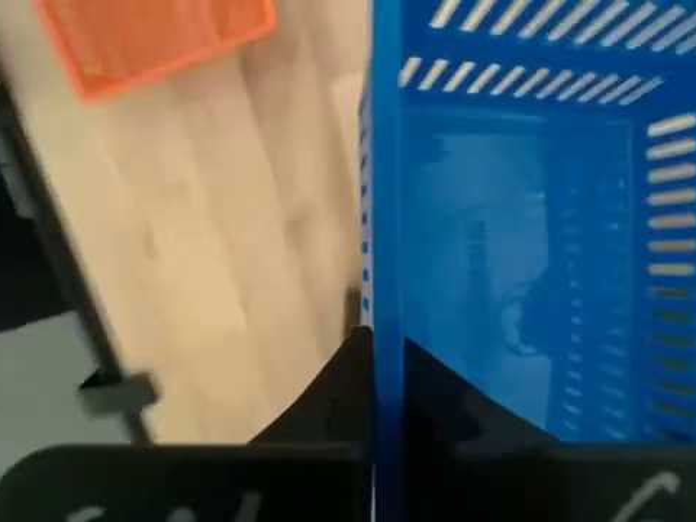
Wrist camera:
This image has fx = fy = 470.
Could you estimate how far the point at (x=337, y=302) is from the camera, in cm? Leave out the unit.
33.0
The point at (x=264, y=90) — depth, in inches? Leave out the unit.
11.5
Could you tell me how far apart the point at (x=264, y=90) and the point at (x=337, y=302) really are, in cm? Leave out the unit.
14.7
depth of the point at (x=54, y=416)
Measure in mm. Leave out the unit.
1257
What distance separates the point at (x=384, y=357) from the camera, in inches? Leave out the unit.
3.1
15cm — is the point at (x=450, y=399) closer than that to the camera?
yes
